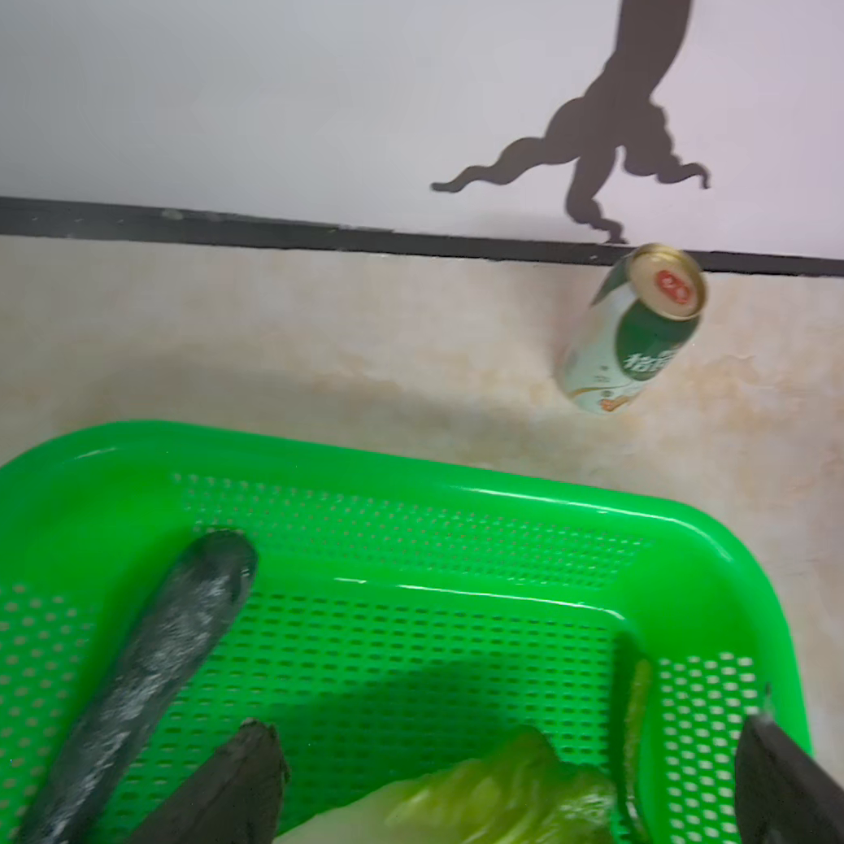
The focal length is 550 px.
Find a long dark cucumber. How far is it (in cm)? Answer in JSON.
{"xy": [197, 600], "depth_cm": 26.2}
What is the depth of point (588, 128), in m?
0.426
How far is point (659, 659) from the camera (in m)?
0.340
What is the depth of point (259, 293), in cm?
38.5
